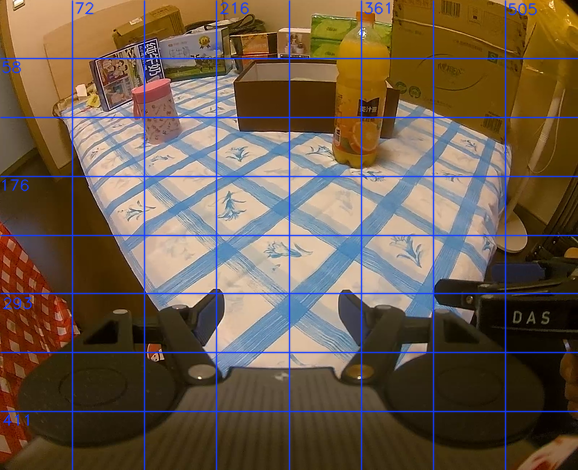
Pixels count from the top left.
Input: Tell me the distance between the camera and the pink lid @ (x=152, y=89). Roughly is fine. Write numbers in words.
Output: forty-seven centimetres
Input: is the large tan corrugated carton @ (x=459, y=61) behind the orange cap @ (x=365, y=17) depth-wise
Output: yep
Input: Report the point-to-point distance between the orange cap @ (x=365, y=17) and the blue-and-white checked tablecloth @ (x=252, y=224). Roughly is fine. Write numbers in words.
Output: thirty-six centimetres
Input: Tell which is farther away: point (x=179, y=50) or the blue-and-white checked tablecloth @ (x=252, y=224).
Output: point (x=179, y=50)
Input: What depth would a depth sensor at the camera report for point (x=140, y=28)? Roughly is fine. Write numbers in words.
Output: one hundred eight centimetres
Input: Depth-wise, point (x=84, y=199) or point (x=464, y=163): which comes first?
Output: point (x=464, y=163)
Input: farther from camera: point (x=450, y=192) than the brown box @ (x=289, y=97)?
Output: nope
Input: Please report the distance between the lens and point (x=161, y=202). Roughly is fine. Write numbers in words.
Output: forty-one centimetres
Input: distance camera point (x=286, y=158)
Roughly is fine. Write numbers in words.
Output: forty-eight centimetres
